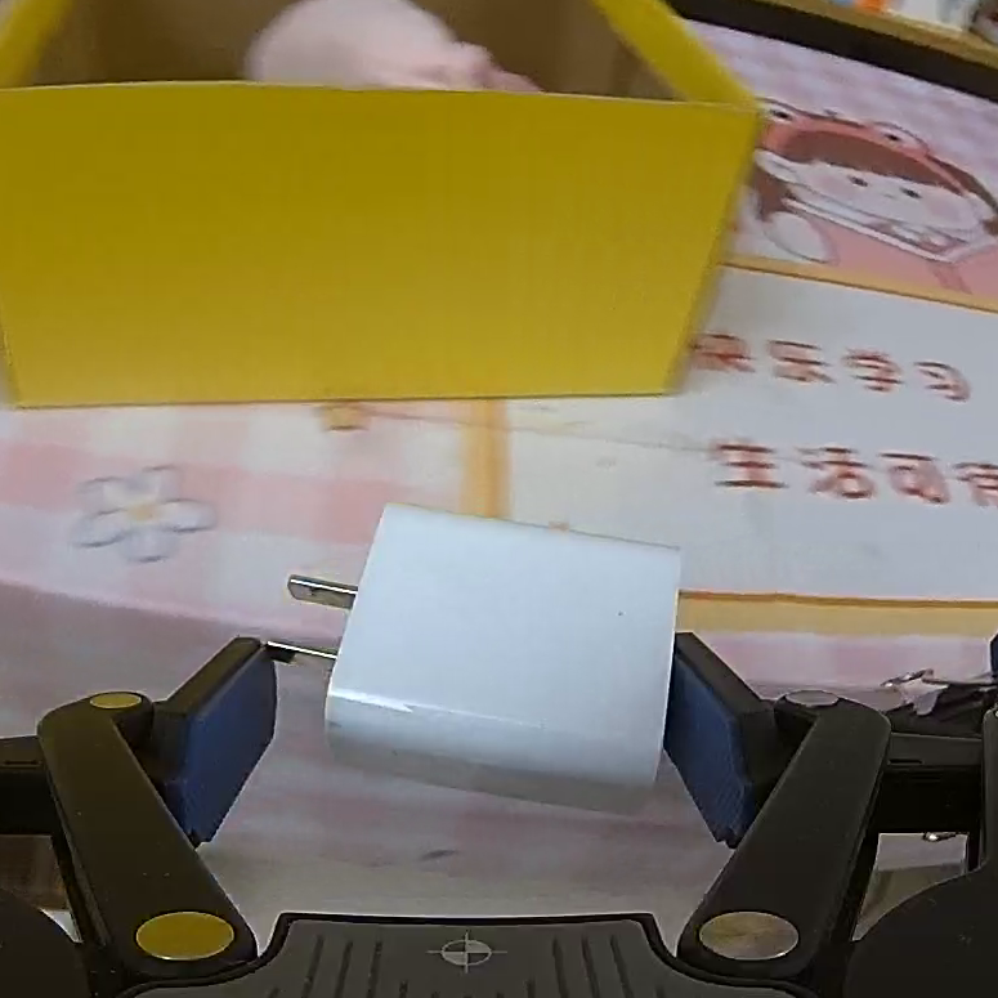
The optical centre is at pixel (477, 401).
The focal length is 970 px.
Prompt: Report the vector from the camera to the pink plush toy as three numbers in metres, with axes x forward, y right, z up.
Response: (0.328, -0.029, 0.136)

Prompt: Tell me the x, y and z of the white charger as seen from the camera, in metres, with x forward, y right, z up.
Response: (0.132, 0.005, -0.035)

